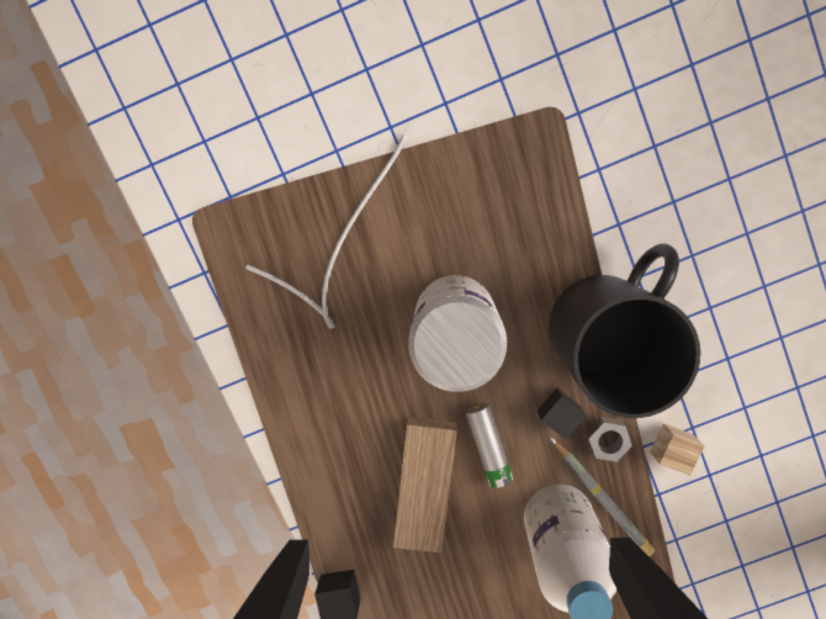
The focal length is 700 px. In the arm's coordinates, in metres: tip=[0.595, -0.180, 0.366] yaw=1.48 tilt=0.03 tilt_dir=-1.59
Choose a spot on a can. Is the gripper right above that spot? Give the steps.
Can: at (456, 334)
Spot straight below the gripper: (450, 325)
Gap right in the image ≈ 0.004 m
Gap up in the image ≈ -0.006 m
Image right, in the arm's axes = (cos(yaw), sin(yaw)) = (cos(1.48), sin(1.48)) = (0.091, 0.996)
Image up, in the arm's axes = (-sin(yaw), cos(yaw)) = (-0.996, 0.091)
Move = gap right × image right + gap up × image up = 0.004 × (0.091, 0.996) + (-0.006) × (-0.996, 0.091) = (0.006, 0.003) m
Target = tip + move = (0.595, -0.180) + (0.006, 0.003) = (0.601, -0.177) m
Distance to move = √(0.006² + 0.003²) = 0.007 m
Lined up (within 0.02 m)? 0.007 < 0.02, so yes
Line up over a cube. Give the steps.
Cube: at (561, 413)
Spot straight below the gripper: (450, 325)
Gap right in the image ≈ 0.093 m
Gap up in the image ≈ -0.090 m
Image right, in the arm's axes = (cos(yaw), sin(yaw)) = (cos(1.48), sin(1.48)) = (0.091, 0.996)
Image up, in the arm's axes = (-sin(yaw), cos(yaw)) = (-0.996, 0.091)
Move = gap right × image right + gap up × image up = 0.093 × (0.091, 0.996) + (-0.090) × (-0.996, 0.091) = (0.098, 0.084) m
Target = tip + move = (0.595, -0.180) + (0.098, 0.084) = (0.693, -0.096) m
Distance to move = √(0.098² + 0.084²) = 0.129 m
Already lined up (within 0.02 m)? 0.129 ≥ 0.02, so no
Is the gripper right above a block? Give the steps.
Block: at (424, 483)
Spot straight below the gripper: (450, 325)
Gap right in the image ≈ -0.019 m
Gap up in the image ≈ -0.155 m
Image right, in the arm's axes = (cos(yaw), sin(yaw)) = (cos(1.48), sin(1.48)) = (0.091, 0.996)
Image up, in the arm's axes = (-sin(yaw), cos(yaw)) = (-0.996, 0.091)
Move = gap right × image right + gap up × image up = -0.019 × (0.091, 0.996) + (-0.155) × (-0.996, 0.091) = (0.153, -0.033) m
Target = tip + move = (0.595, -0.180) + (0.153, -0.033) = (0.748, -0.213) m
Distance to move = √(0.153² + (-0.033)²) = 0.157 m
Lined up (within 0.02 m)? 0.157 ≥ 0.02, so no
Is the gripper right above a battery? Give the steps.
Battery: at (490, 445)
Spot straight below the gripper: (450, 325)
Gap right in the image ≈ 0.035 m
Gap up in the image ≈ -0.121 m
Image right, in the arm's axes = (cos(yaw), sin(yaw)) = (cos(1.48), sin(1.48)) = (0.091, 0.996)
Image up, in the arm's axes = (-sin(yaw), cos(yaw)) = (-0.996, 0.091)
Move = gap right × image right + gap up × image up = 0.035 × (0.091, 0.996) + (-0.121) × (-0.996, 0.091) = (0.124, 0.024) m
Target = tip + move = (0.595, -0.180) + (0.124, 0.024) = (0.719, -0.156) m
Distance to move = √(0.124² + 0.024²) = 0.126 m
Lined up (within 0.02 m)? 0.126 ≥ 0.02, so no
